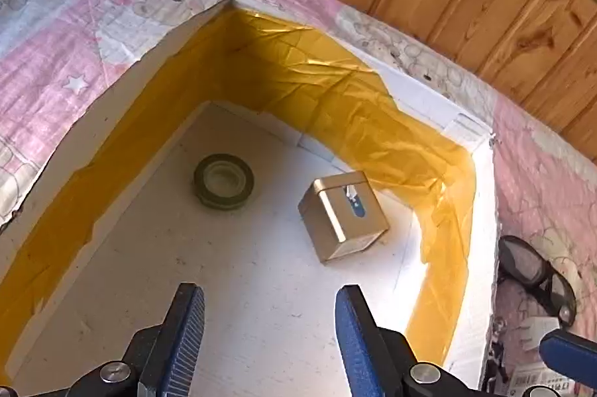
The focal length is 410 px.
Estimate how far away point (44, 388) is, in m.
0.208
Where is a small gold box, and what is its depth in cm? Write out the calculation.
Pixel: (339, 209)
Edges: (306, 228), (376, 199)
Span in the image = sqrt((376 - 306)**2 + (228 - 199)**2) = 76 px
True span ~ 5.7 cm
Depth = focal length * true span / span in the image = 410 * 5.7 / 76 = 30.8 cm
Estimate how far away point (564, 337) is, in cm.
11.6
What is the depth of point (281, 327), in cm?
27.5
